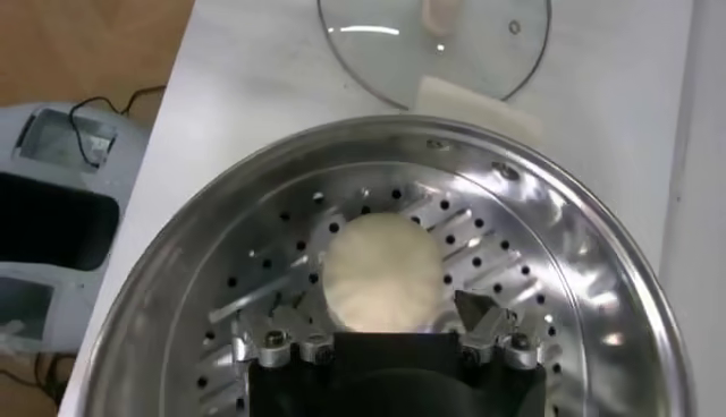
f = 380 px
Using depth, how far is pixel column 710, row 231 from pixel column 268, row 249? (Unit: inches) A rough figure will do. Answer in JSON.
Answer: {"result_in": 19}
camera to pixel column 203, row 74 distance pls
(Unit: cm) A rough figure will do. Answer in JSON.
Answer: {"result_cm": 40}
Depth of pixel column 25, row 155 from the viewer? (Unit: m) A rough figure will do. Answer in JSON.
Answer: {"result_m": 0.88}
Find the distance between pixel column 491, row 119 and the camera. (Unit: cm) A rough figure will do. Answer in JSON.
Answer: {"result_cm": 45}
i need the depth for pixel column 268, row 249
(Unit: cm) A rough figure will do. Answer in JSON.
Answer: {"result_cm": 26}
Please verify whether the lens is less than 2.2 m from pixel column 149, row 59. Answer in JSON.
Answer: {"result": true}
